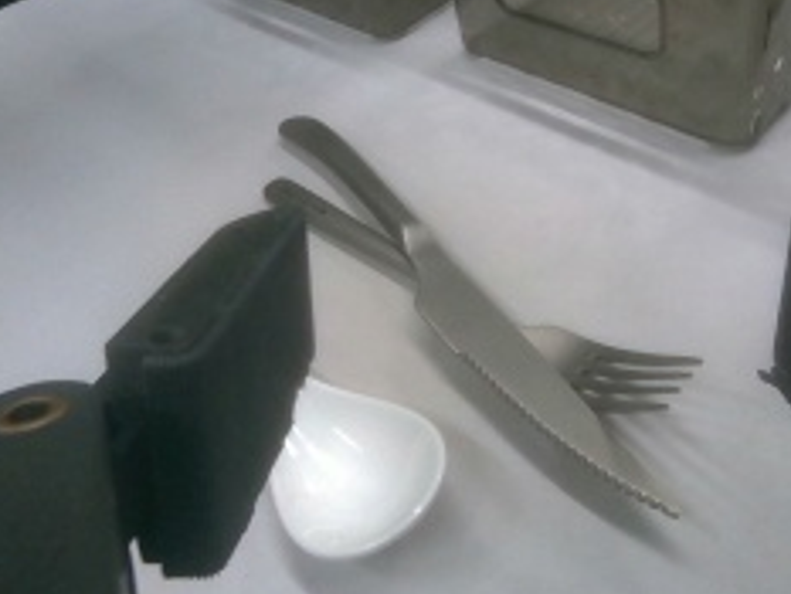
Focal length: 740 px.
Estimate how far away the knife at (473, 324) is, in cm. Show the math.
Real span ≈ 1.9 cm
Endpoints: (448, 347), (494, 306)
Span in the image = √((494 − 448)² + (347 − 306)²) = 62 px
Distance from the camera = focal length × real span / span in the image = 740 × 1.9 / 62 = 22.7 cm
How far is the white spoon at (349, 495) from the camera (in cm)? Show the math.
Real span ≈ 4.1 cm
Endpoints: (328, 556), (382, 402)
Span in the image = √((382 − 328)² + (556 − 402)²) = 163 px
Distance from the camera = focal length × real span / span in the image = 740 × 4.1 / 163 = 18.6 cm
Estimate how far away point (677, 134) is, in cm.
28.8
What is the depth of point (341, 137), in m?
0.315
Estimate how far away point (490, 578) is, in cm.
17.7
